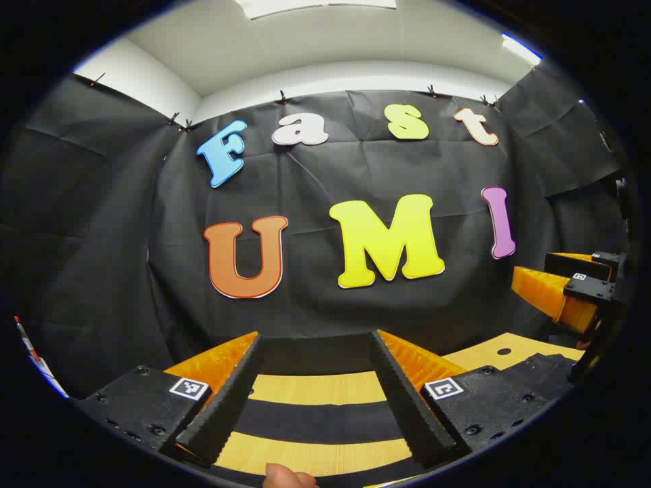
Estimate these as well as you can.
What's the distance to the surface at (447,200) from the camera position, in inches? 25.8 inches
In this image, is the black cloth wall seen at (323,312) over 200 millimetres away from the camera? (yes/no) yes
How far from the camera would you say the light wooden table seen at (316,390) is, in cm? 48.5 centimetres
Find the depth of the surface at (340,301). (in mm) 598 millimetres
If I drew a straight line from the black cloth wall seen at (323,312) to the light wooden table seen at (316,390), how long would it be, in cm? 26.9 centimetres
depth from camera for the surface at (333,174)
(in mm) 706 millimetres
